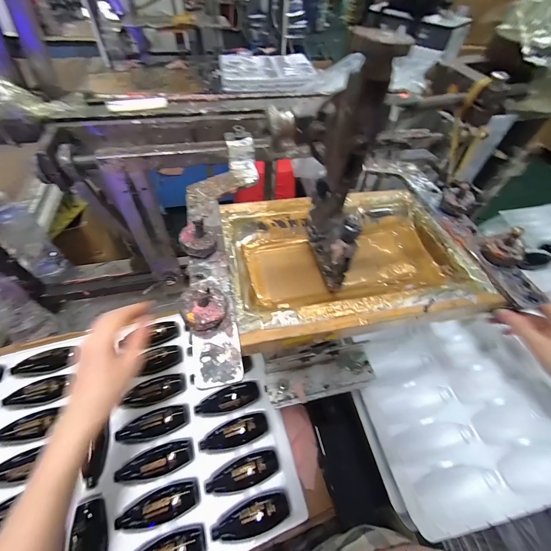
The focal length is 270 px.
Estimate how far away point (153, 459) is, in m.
0.359
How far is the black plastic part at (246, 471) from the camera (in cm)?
38.7
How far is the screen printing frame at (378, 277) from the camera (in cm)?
26.7
